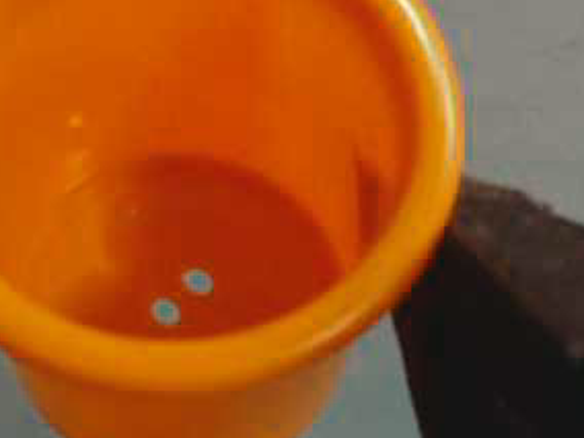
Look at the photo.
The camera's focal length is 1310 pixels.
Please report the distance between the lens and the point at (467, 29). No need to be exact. approximately 8 in
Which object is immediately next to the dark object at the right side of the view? The orange cup-like container
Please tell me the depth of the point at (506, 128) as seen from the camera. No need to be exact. approximately 8 in
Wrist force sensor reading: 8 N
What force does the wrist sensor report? 8 N
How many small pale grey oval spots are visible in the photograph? Two
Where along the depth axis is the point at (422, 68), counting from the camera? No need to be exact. approximately 5 in
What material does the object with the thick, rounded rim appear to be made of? Plastic
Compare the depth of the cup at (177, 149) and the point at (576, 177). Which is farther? the point at (576, 177)
